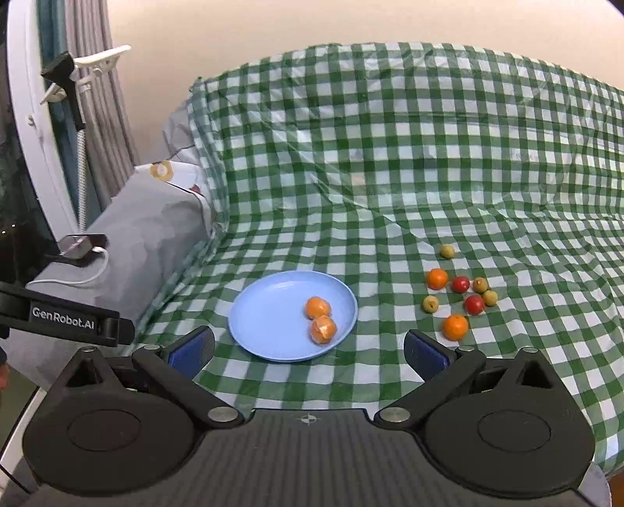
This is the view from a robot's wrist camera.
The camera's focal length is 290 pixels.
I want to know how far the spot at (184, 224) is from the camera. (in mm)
591 millimetres

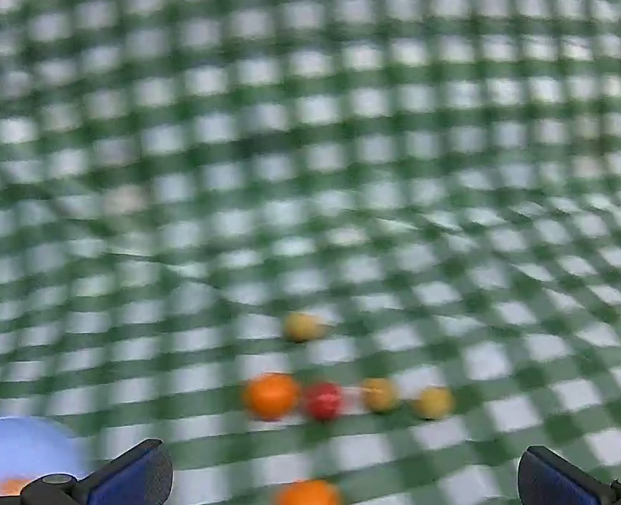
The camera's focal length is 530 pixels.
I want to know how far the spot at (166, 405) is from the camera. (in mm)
419 millimetres

